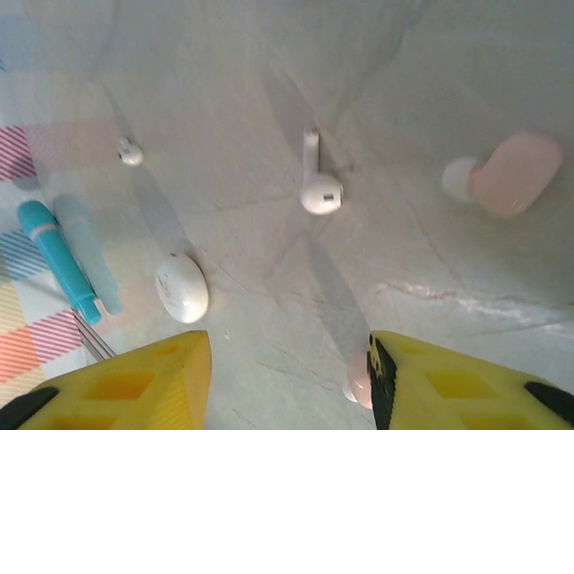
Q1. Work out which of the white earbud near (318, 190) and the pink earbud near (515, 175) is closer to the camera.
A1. pink earbud

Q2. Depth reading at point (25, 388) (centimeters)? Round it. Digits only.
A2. 65

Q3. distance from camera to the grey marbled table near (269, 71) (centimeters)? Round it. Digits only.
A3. 15

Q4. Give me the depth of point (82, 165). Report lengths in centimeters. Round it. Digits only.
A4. 38

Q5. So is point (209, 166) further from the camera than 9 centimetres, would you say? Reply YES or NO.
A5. YES.

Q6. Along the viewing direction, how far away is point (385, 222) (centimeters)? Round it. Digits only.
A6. 13

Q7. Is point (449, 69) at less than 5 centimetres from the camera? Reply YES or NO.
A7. NO.

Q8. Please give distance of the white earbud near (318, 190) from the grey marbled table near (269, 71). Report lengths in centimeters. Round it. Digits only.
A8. 6

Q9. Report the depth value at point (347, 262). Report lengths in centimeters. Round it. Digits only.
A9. 15

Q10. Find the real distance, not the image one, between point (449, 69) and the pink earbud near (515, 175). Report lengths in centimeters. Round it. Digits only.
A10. 4

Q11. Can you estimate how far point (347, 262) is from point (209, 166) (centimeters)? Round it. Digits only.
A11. 10

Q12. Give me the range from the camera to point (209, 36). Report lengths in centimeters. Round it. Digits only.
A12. 17

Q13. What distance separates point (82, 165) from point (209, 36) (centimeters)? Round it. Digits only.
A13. 28

